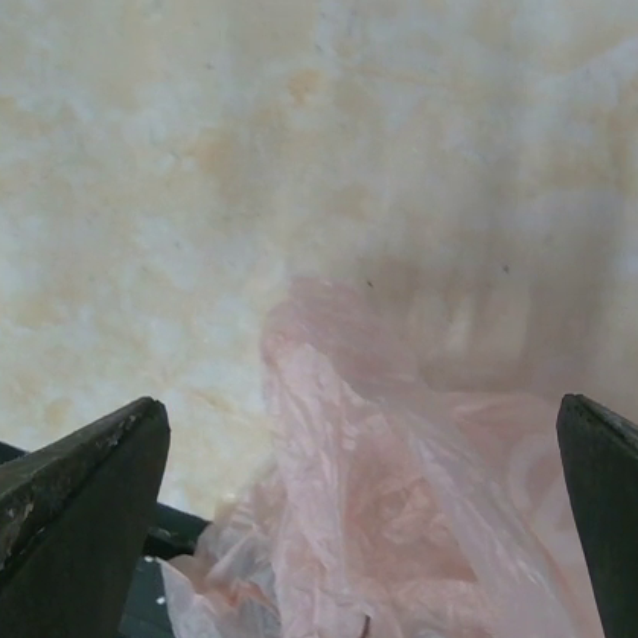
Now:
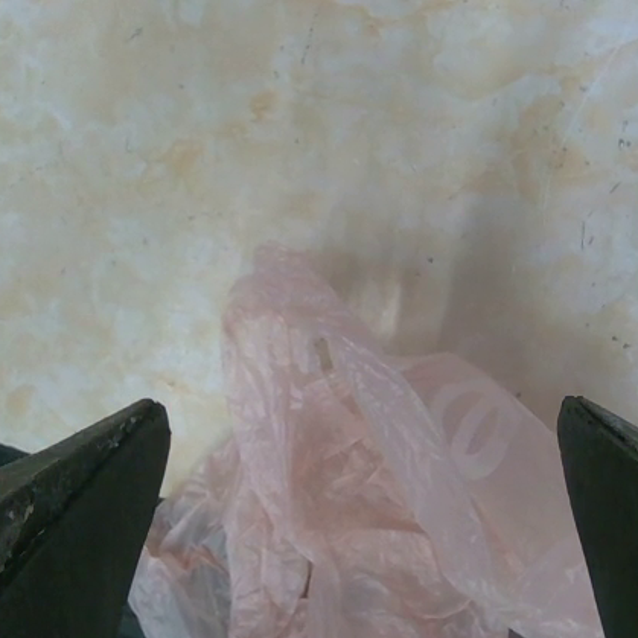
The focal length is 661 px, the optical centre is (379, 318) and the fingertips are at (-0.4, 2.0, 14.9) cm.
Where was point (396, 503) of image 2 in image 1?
[466, 548]
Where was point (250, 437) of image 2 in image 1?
[299, 475]
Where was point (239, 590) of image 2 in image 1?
[291, 632]
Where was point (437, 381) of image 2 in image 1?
[517, 430]
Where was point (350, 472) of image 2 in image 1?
[413, 511]
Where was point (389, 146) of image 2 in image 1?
[454, 132]
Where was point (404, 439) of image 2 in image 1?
[462, 497]
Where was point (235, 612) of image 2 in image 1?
out of view
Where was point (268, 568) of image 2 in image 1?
[322, 611]
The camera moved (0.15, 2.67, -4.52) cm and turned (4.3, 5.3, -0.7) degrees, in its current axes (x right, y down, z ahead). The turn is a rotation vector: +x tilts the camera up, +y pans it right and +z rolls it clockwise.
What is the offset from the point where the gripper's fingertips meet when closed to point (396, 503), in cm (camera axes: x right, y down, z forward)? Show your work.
In image 1: (466, 548)
Lens distortion: small
Corrected for the turn = (466, 548) rotated by (-4.3, -5.3, 0.7) degrees = (403, 604)
Shift in y = 604 - 503 = 101 px
Pixels from centre = 604 - 318 = 286 px
Depth = (focal length · move down - pixels from centre · move ahead) / shift = (661 · 2.67 - 286 · (-4.52)) / 101 = (1764.87 - (-1292.72)) / 101 = 3057.59 / 101 = 30.3 cm
Right of the camera = (x - centre x) · depth / focal length = (396 - 379) · 30.3 / 661 = 0.8 cm
Down from the camera = (y - centre y) · depth / focal length = (503 - 318) · 30.3 / 661 = 8.5 cm
From the fingertips = (right, down, depth) - fingertips = (0.8, 8.5, 30.3) - (-0.4, 2.0, 14.9) = (1.2, 6.5, 15.4) cm
Between the fingers? no
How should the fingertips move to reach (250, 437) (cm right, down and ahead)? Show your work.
In image 1: (299, 475)
Lens distortion: small
Corrected for the turn = (299, 475) rotated by (-4.3, -5.3, 0.7) degrees = (231, 530)
Shift in y = 530 - 437 = 93 px
Pixels from centre = 530 - 318 = 212 px
Depth = (focal length · move down - pixels from centre · move ahead) / shift = (661 · 2.67 - 212 · (-4.52)) / 93 = (1764.87 - (-958.24)) / 93 = 2723.11 / 93 = 29.3 cm
Right of the camera = (x - centre x) · depth / focal length = (250 - 379) · 29.3 / 661 = -5.7 cm
Down from the camera = (y - centre y) · depth / focal length = (437 - 318) · 29.3 / 661 = 5.3 cm
From the fingertips = (right, down, depth) - fingertips = (-5.7, 5.3, 29.3) - (-0.4, 2.0, 14.9) = (-5.3, 3.3, 14.4) cm
Between the fingers? no
